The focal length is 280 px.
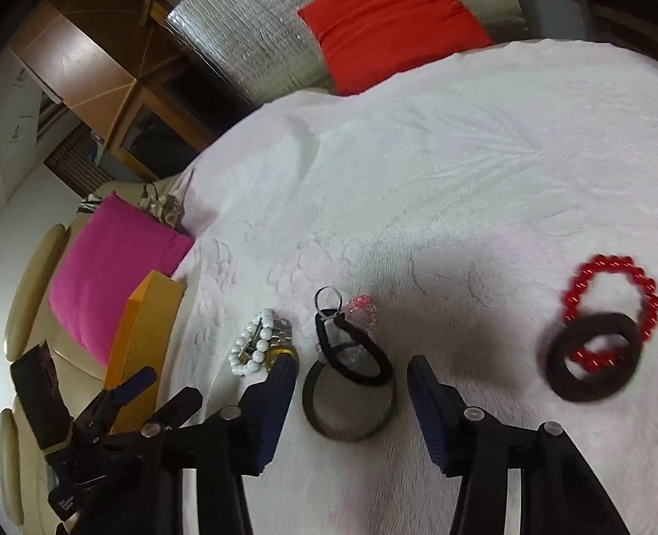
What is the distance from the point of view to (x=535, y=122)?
0.17m

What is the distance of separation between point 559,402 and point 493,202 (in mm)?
125

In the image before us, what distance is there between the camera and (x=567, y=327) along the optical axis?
91 mm

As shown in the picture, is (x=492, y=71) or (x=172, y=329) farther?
(x=172, y=329)

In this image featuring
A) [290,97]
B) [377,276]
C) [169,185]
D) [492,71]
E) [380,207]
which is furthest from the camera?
[169,185]

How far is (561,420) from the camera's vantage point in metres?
0.08

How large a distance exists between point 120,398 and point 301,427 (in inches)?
7.06

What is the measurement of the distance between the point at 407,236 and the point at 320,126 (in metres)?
0.34

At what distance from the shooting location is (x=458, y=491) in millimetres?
87

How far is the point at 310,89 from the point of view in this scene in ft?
1.87

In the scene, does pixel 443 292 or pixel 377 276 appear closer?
pixel 443 292

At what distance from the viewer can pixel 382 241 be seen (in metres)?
0.20

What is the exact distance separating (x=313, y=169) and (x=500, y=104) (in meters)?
0.24

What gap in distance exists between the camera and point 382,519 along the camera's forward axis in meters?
0.10

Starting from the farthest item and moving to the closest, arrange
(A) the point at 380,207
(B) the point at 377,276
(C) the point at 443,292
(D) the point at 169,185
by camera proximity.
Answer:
(D) the point at 169,185, (A) the point at 380,207, (B) the point at 377,276, (C) the point at 443,292

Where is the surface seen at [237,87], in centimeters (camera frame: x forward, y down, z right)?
(83.7, -66.6, -34.6)

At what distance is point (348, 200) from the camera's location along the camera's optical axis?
25.4cm

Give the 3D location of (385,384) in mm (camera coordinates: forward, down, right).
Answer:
(141, 63, 30)

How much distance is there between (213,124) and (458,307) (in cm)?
100.5

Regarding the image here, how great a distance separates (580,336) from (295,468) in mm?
178

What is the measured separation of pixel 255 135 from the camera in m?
0.51

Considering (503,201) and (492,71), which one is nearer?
(503,201)

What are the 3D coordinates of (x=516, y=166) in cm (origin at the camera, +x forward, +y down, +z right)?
(15.8, -7.5, 13.1)
